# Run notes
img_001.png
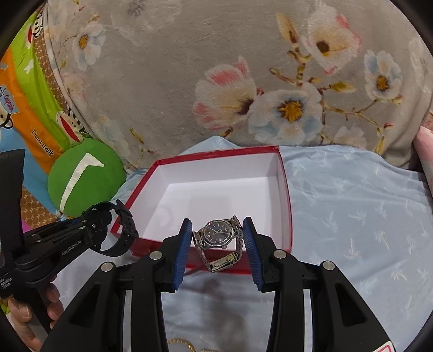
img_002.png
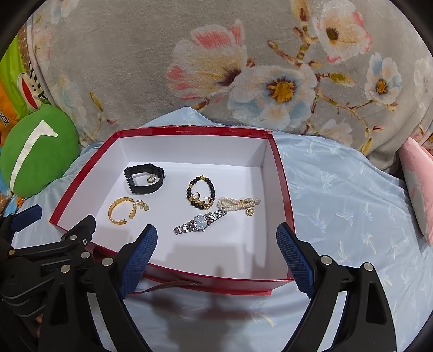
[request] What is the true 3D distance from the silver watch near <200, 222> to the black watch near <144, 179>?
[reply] about 164 millimeters
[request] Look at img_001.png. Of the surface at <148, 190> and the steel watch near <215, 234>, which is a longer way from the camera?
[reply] the surface at <148, 190>
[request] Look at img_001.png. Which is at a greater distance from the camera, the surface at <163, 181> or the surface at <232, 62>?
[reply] the surface at <163, 181>
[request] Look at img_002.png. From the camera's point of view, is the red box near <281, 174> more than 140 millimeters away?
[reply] yes
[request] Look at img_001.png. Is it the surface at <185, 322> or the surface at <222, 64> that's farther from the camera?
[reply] the surface at <222, 64>
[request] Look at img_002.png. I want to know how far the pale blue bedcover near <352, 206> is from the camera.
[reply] about 281 millimeters
